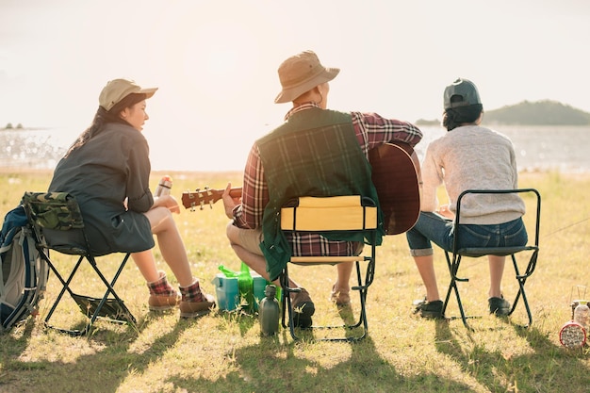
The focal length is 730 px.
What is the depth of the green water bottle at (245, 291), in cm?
484.0
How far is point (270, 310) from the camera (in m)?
4.277
